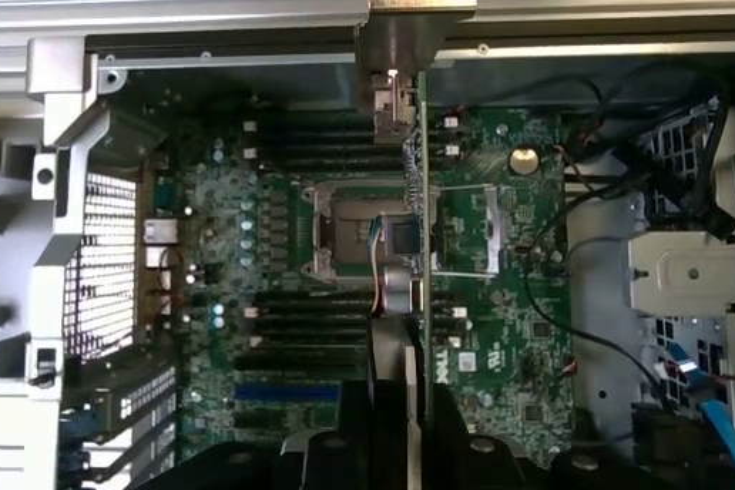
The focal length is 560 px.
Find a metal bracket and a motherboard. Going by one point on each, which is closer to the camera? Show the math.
Metal bracket: pixel (687, 274), depth ~ 32.0 cm
Motherboard: pixel (278, 193), depth ~ 42.1 cm
Depths: 32.0 < 42.1
Closer: metal bracket
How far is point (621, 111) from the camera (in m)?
0.40
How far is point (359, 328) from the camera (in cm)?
40.7
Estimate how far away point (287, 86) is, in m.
0.35
